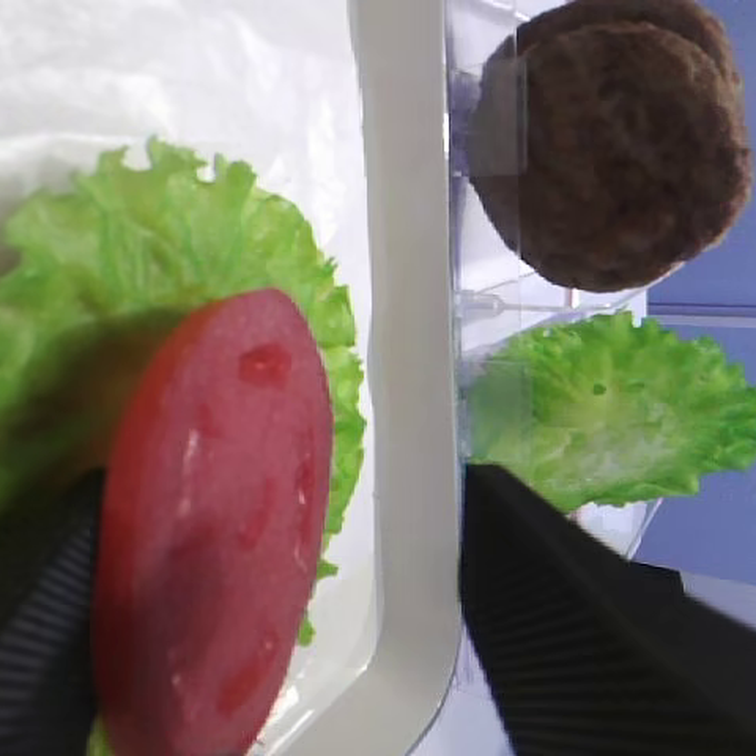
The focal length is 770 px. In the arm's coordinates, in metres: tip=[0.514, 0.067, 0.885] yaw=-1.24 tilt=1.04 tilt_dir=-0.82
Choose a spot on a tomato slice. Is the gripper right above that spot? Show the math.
Tomato slice: at (211, 520)
Where the gripper would land: (253, 513)
Error right in the picture ≈ -0.013 m
Error up in the picture ≈ 0.002 m
Picture right, in the arm's axes = (cos(yaw), sin(yaw)) = (cos(-1.24), sin(-1.24)) = (0.325, -0.946)
Picture up, in the arm's axes = (-sin(yaw), cos(yaw)) = (0.946, 0.325)
Move = error right × picture right + error up × picture up = -0.013 × (0.325, -0.946) + 0.002 × (0.946, 0.325) = (-0.002, 0.013) m
New position = tip + move = (0.514, 0.067) + (-0.002, 0.013) = (0.512, 0.080) m
Distance to move = √((-0.002)² + 0.013²) = 0.013 m
Lined up (within 0.02 m)? 0.013 < 0.02, so yes
